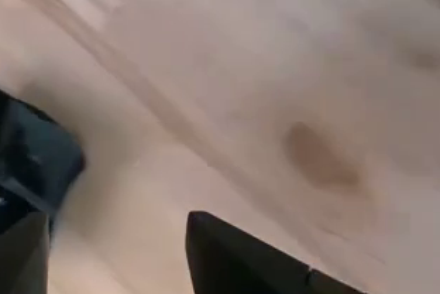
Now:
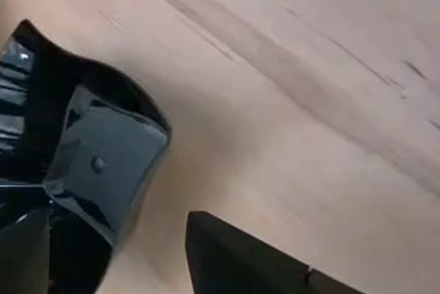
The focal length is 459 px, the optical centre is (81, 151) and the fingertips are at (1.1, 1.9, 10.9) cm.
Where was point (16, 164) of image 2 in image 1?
out of view
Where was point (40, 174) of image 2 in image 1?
out of view
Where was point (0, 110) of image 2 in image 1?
out of view
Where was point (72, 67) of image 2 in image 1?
[9, 100]
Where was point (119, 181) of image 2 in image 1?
[52, 175]
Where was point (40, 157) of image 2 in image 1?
out of view
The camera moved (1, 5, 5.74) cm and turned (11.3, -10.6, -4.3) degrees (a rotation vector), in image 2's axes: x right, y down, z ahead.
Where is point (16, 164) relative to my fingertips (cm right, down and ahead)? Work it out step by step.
Same point in image 1: out of view, so can't triangulate
Depth by eye ≈ 18.4 cm
Right of the camera = (x - centre x) · depth / focal length = (16 - 81) · 18.4 / 459 = -2.6 cm
Down from the camera = (y - centre y) · depth / focal length = (164 - 151) · 18.4 / 459 = 0.5 cm
Offset = (right, down, depth) - fingertips = (-2.6, 0.5, 18.4) - (1.1, 1.9, 10.9) = (-3.7, -1.4, 7.5) cm
Between the fingers? no
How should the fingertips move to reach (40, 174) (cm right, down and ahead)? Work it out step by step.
Same point in image 1: out of view, so can't triangulate
Depth by eye ≈ 17.8 cm
Right of the camera = (x - centre x) · depth / focal length = (40 - 81) · 17.8 / 459 = -1.6 cm
Down from the camera = (y - centre y) · depth / focal length = (174 - 151) · 17.8 / 459 = 0.9 cm
Offset = (right, down, depth) - fingertips = (-1.6, 0.9, 17.8) - (1.1, 1.9, 10.9) = (-2.7, -1.0, 6.9) cm
Between the fingers? no
